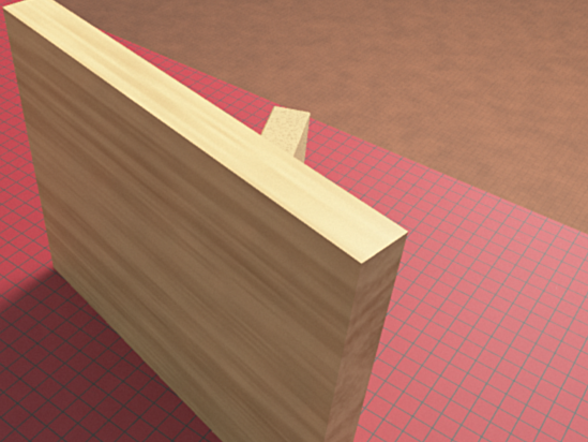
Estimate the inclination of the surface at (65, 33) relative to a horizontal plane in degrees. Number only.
0
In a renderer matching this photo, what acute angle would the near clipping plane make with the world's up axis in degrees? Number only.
41
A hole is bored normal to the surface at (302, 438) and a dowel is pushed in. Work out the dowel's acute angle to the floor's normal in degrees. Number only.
90
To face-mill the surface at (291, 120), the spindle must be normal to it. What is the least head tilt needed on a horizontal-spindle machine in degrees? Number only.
90
